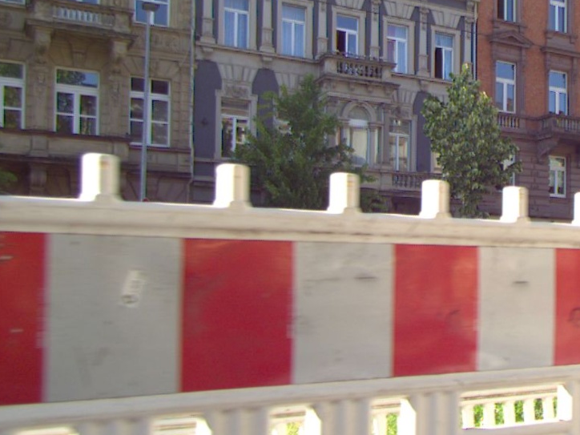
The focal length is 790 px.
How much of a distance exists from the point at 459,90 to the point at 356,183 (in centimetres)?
1422

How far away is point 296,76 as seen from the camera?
25717 mm

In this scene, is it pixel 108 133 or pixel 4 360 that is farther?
pixel 108 133

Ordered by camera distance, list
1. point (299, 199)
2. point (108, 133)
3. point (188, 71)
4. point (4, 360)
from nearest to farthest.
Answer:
point (4, 360) → point (299, 199) → point (108, 133) → point (188, 71)

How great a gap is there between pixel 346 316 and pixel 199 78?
1073 centimetres

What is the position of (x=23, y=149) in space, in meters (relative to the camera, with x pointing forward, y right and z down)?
(26.13, -7.87, -1.95)

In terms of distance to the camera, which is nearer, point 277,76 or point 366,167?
point 366,167

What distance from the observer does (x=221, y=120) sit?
119 feet

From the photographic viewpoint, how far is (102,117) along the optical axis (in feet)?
93.6

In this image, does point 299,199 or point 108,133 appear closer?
point 299,199

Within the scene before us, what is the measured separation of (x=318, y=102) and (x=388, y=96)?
309 centimetres

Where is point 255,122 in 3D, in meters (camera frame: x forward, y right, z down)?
(24.47, -0.92, -2.73)

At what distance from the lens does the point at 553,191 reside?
34.9 metres

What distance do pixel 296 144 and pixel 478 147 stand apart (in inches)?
350

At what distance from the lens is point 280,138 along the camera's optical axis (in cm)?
2536

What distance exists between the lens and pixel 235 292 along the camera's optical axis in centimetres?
2957

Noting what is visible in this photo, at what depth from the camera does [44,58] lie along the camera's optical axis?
2809 cm

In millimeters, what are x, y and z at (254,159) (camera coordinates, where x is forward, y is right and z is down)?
(26069, -1030, -1785)

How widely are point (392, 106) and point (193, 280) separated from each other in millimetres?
10433

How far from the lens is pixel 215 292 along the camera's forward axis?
29337mm

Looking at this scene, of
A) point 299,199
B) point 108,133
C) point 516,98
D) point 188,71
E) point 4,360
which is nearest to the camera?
point 4,360

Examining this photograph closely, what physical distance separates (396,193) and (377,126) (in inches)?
112

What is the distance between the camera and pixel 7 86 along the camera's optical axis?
33.6m
